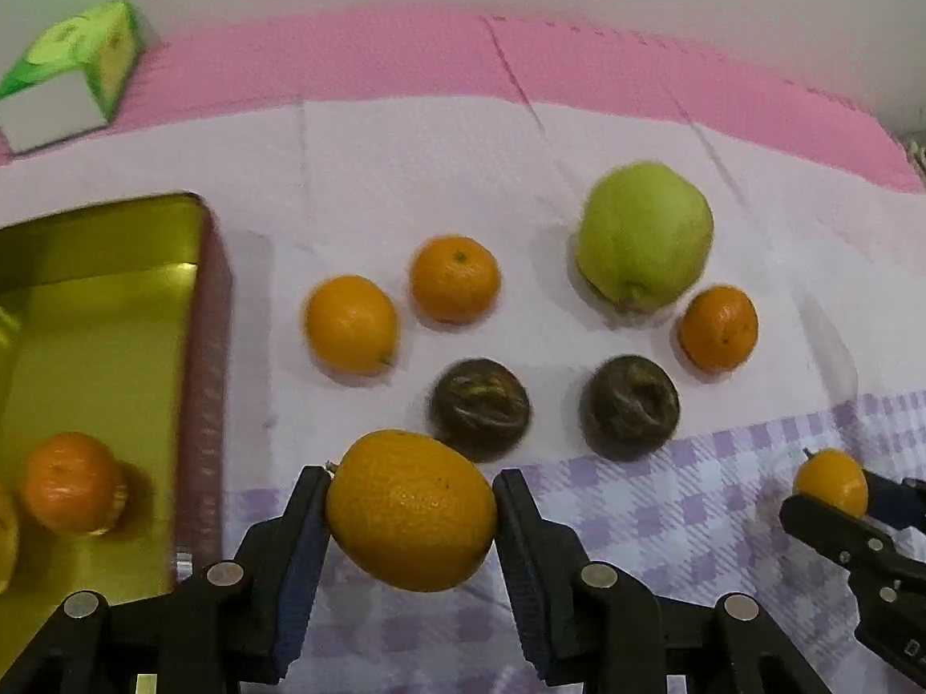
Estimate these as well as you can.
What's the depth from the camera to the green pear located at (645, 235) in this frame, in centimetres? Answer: 18.5 cm
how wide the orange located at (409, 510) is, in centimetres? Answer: 3.7 cm
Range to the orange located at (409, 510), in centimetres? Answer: 9.5 cm
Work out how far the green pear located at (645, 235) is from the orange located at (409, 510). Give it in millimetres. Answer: 156 mm
